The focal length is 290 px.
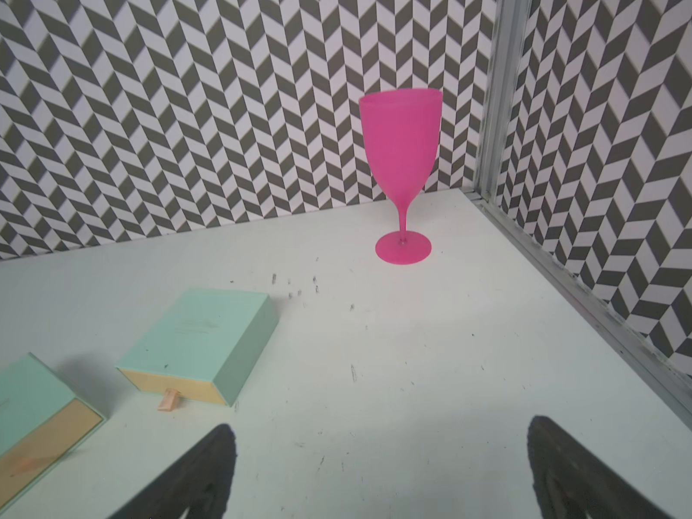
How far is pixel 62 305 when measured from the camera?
1.265ft

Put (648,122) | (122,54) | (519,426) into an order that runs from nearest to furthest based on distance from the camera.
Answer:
(519,426) < (648,122) < (122,54)

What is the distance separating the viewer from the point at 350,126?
48.8 cm

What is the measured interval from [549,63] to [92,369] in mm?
639

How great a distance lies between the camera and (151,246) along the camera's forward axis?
19.30 inches

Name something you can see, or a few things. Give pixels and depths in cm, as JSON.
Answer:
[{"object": "back box", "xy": [203, 332], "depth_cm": 26.8}, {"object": "pink goblet", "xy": [400, 152], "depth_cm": 29.7}]

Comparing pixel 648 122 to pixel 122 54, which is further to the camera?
pixel 122 54

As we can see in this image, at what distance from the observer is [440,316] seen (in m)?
0.306

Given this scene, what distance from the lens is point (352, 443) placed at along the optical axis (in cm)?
21.9

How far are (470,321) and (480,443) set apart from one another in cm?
11.3

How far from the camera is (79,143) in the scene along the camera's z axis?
448 mm

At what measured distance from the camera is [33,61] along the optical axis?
1.282 feet

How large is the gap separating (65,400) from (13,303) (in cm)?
28.9

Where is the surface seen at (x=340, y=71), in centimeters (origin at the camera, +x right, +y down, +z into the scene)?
(-0.8, -26.5, 44.5)

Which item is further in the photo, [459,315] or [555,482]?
[459,315]

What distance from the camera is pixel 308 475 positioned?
0.206 meters

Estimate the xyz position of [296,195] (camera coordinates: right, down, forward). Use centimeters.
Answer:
(-9.0, -10.9, 53.7)

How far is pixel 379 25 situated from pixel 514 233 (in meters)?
0.358
